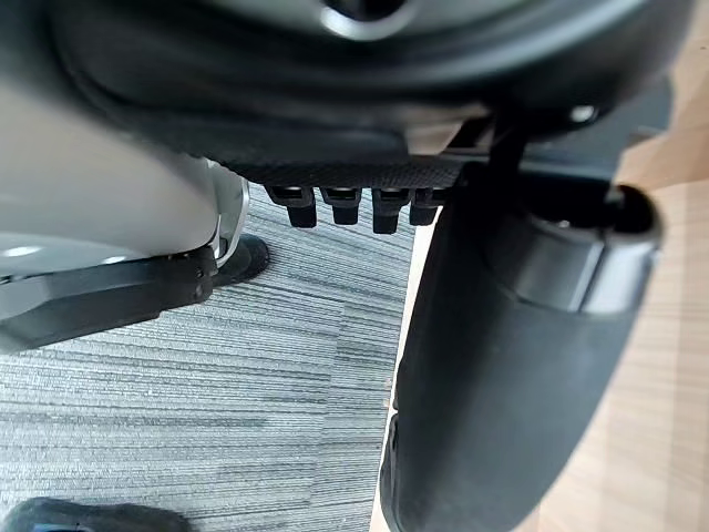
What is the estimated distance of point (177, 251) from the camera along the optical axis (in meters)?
0.13

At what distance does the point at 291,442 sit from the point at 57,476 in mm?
277

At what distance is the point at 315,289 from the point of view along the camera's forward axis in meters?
0.53

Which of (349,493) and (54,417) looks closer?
(54,417)

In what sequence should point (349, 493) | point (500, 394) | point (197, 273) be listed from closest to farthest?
point (500, 394), point (197, 273), point (349, 493)

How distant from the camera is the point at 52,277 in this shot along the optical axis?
103mm

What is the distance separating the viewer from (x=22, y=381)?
369 mm

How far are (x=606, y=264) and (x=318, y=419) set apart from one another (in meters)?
0.54

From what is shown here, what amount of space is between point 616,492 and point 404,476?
32.0cm

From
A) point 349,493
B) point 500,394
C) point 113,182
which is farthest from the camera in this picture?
point 349,493

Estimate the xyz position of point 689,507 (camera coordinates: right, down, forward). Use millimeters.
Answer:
(236, 166, 236)

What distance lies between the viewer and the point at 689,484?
0.24 m

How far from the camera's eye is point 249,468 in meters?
0.47

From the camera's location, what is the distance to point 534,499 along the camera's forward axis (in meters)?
0.06

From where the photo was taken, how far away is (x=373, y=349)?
57.0 centimetres

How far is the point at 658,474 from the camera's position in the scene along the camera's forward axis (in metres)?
0.26

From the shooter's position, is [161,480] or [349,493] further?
[349,493]

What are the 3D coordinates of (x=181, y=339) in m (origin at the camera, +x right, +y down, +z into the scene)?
(-0.251, 0.077, 0.441)

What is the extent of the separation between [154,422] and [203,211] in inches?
16.69

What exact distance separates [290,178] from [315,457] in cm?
53.3

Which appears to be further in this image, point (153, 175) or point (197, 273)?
point (197, 273)

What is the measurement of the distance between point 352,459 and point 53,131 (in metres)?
0.58

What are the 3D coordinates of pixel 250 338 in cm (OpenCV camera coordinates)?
(-17.2, 8.2, 47.9)
